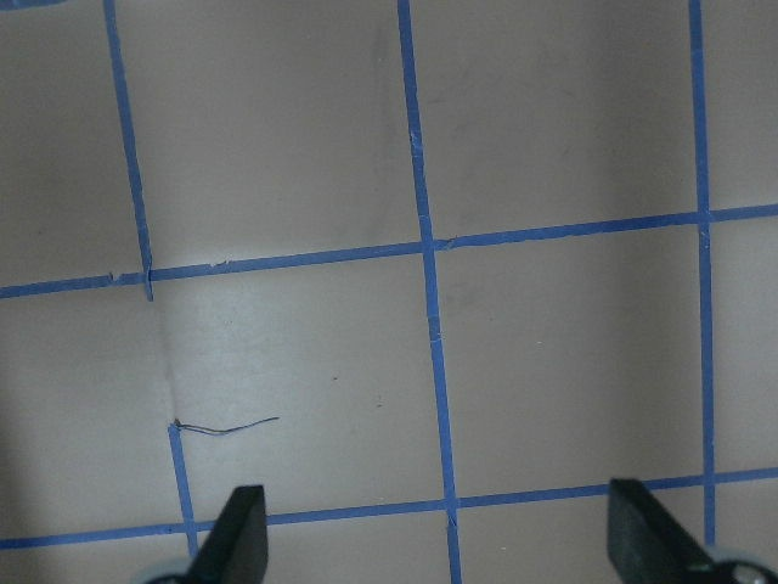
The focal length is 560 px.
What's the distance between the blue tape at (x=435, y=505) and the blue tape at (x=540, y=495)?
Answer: I'd say 9.7 cm.
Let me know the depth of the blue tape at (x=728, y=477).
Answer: It's 51.5 cm away.
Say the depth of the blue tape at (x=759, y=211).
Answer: 48.1 cm, roughly.
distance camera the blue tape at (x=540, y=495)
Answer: The camera is 52.0 cm from the blue tape at (x=540, y=495).
